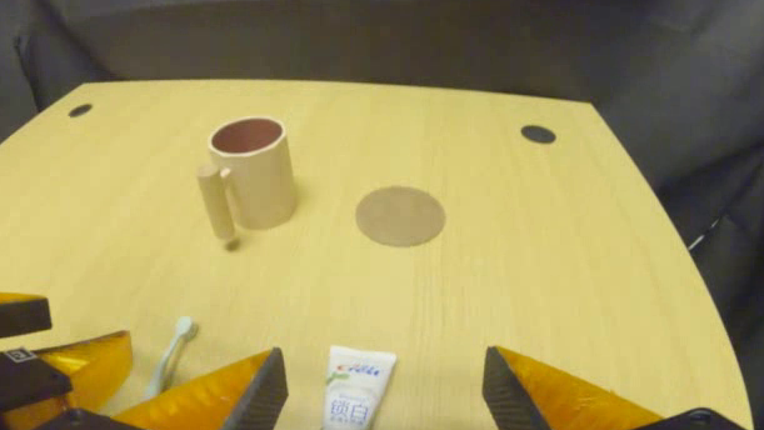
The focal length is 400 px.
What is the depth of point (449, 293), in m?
0.338
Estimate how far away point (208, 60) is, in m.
0.682
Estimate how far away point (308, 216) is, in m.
0.421
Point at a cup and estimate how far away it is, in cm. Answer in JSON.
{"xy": [248, 180], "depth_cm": 36.4}
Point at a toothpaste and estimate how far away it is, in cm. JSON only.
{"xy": [359, 368], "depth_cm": 25.5}
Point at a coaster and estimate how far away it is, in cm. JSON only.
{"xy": [398, 211], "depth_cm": 43.1}
